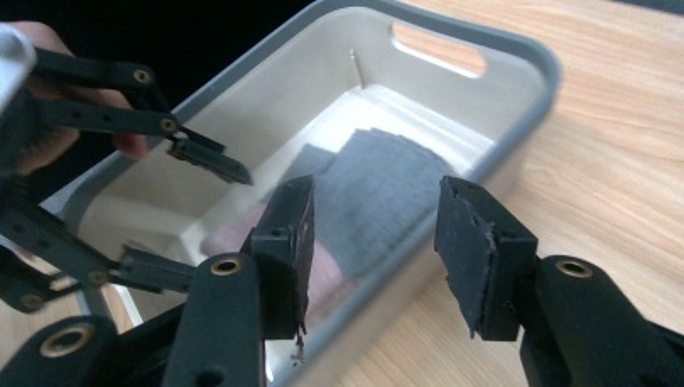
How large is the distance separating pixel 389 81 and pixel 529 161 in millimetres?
132

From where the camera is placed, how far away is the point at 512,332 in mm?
76

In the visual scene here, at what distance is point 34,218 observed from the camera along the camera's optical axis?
5.59 inches

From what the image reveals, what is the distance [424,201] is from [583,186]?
10.5 cm

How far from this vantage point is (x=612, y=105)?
26.5 centimetres

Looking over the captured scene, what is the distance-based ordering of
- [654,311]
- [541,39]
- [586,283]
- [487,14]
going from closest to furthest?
[586,283] < [654,311] < [541,39] < [487,14]

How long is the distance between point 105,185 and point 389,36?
0.229 m

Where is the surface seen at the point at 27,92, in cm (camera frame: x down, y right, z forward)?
(-3.8, -11.9, 13.7)

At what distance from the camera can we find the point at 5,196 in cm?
13.7

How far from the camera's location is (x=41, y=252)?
14.4cm

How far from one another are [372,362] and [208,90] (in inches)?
8.36

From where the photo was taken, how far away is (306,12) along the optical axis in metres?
0.281

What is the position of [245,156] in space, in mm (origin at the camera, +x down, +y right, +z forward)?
(-31, -81, 309)

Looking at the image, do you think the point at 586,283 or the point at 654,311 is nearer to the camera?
the point at 586,283

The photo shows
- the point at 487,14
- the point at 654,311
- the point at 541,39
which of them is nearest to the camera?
the point at 654,311

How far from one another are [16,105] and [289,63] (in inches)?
7.52

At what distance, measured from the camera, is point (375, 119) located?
0.316m

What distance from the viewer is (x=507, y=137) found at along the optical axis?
0.172 meters

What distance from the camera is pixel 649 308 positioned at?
194 mm

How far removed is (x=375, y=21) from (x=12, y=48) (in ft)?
0.727

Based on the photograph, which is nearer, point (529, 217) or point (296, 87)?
point (529, 217)

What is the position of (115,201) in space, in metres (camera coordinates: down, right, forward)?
(0.006, -0.157, 0.253)

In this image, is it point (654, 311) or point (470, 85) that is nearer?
point (654, 311)
